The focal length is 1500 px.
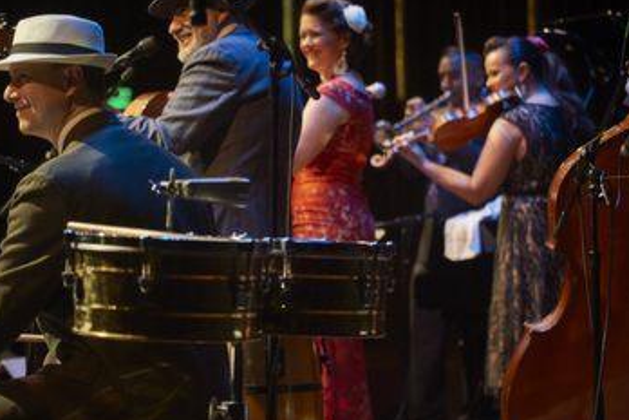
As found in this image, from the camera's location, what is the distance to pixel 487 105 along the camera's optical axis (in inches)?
234

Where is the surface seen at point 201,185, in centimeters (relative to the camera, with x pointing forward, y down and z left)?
(292, -5, 22)

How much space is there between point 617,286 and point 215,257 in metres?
1.81

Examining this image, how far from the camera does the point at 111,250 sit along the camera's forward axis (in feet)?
9.41

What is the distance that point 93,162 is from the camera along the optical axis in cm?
327

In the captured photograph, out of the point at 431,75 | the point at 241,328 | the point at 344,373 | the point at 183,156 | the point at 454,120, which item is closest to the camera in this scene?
the point at 241,328

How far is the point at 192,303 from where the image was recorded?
9.44 ft

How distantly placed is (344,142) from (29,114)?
1.88m

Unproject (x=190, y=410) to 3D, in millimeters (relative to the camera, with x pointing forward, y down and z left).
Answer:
(3294, 442, 274)

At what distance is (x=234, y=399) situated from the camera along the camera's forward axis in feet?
10.3

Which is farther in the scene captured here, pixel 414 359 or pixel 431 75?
pixel 431 75

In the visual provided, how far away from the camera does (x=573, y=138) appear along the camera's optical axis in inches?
227

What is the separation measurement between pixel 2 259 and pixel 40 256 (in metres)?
0.08

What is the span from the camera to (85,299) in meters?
2.91

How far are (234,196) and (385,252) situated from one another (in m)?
0.50

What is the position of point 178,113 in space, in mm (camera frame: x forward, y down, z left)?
(4155, -269, 380)

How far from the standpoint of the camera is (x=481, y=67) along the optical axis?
7.16 meters

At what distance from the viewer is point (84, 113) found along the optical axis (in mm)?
3475

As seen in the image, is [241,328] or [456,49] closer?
[241,328]

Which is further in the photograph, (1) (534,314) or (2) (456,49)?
(2) (456,49)

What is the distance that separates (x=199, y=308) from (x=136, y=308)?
122 millimetres

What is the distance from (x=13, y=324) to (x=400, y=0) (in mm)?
7518

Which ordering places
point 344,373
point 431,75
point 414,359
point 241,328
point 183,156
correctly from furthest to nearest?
point 431,75
point 414,359
point 344,373
point 183,156
point 241,328
